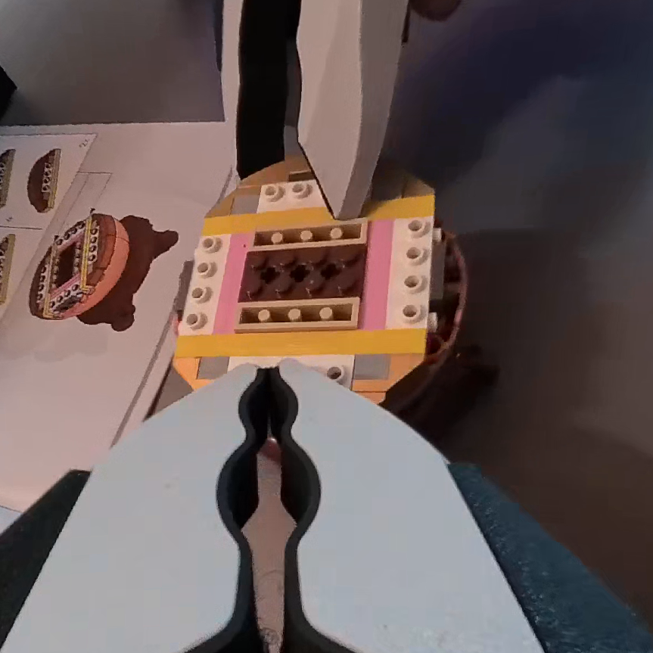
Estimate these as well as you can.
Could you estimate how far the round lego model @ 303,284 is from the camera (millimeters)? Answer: 158 mm
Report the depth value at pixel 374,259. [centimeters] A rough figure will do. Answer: 16 cm
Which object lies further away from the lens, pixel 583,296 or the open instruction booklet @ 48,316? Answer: the open instruction booklet @ 48,316
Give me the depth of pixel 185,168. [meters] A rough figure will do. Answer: 0.29 m
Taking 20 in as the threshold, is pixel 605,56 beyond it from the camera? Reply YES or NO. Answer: NO
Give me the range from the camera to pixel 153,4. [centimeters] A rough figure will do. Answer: 37 cm
